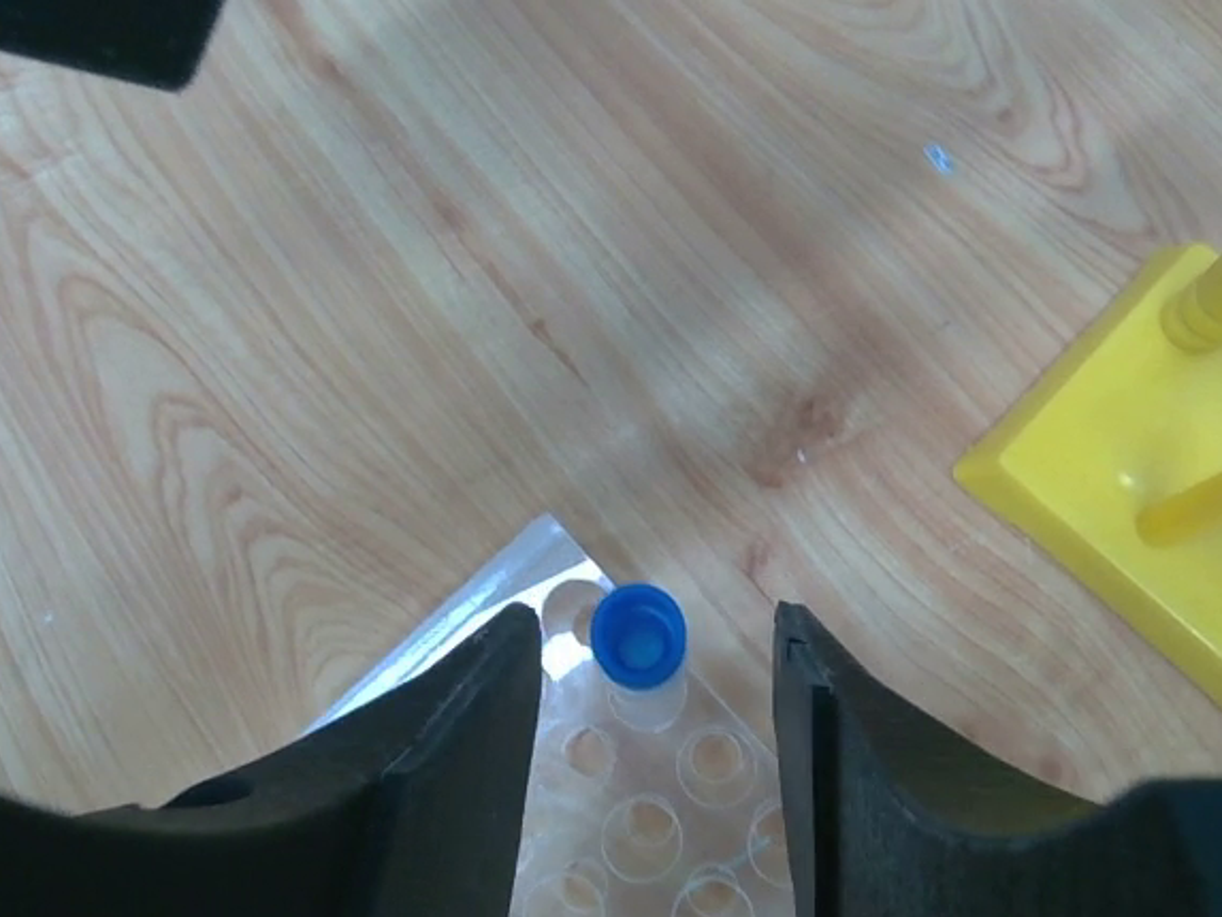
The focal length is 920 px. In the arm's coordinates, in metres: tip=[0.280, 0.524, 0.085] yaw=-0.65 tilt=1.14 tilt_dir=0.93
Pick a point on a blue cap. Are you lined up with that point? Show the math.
Blue cap: pixel (636, 628)
Going straight down, the gripper lands at: (656, 626)
Offset right in the picture ≈ -0.001 m
Offset up in the picture ≈ -0.004 m
Picture right, in the arm's axes = (cos(yaw), sin(yaw)) = (cos(-0.65), sin(-0.65)) = (0.796, -0.605)
Picture up, in the arm's axes = (-sin(yaw), cos(yaw)) = (0.605, 0.796)
Move = offset right × picture right + offset up × picture up = -0.001 × (0.796, -0.605) + (-0.004) × (0.605, 0.796) = (-0.003, -0.003) m
New position = tip + move = (0.280, 0.524) + (-0.003, -0.003) = (0.277, 0.521) m
Distance to move = √((-0.003)² + (-0.003)²) = 0.004 m
Lined up (within 0.02 m)? 0.004 < 0.02, so yes
